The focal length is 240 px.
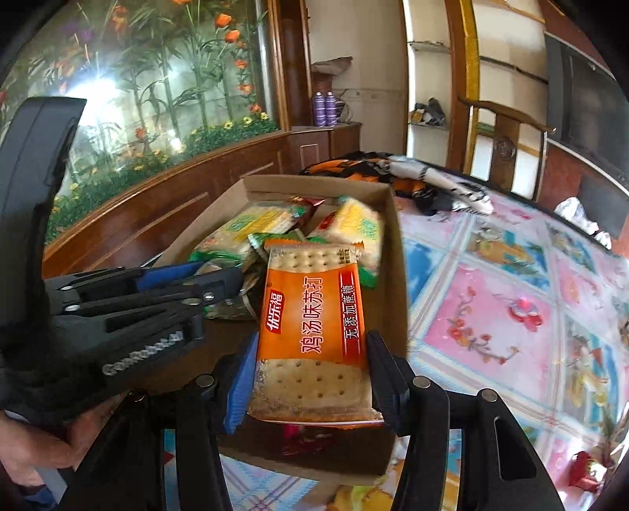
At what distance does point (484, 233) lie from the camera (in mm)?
270

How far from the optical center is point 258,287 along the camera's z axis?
0.176m

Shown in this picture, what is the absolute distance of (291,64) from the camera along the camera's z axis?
1.078 meters

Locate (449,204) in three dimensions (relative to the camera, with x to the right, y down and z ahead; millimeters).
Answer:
(201, -96, 297)

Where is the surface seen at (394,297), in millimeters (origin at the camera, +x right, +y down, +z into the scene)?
(61, 19, 170)

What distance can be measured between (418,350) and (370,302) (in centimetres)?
5.5

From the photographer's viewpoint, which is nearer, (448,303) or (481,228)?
(448,303)

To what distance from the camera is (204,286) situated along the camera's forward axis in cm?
12.1

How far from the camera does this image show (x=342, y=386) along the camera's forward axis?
0.319ft

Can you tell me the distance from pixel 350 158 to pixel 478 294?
1.214 ft

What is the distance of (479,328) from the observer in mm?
162

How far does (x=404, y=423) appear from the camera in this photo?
0.063 m

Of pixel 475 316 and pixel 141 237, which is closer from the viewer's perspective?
pixel 475 316

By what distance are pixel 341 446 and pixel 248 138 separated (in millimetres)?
1231

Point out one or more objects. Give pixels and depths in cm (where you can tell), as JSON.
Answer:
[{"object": "red candy", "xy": [586, 472]}, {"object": "flowered tablecloth", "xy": [511, 295], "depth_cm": 18.2}, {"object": "orange soda-cracker pack", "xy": [315, 326], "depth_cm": 11.6}]

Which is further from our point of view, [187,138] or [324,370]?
[187,138]

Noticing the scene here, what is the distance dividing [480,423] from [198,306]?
11.0 centimetres

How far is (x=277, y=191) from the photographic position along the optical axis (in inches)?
12.41
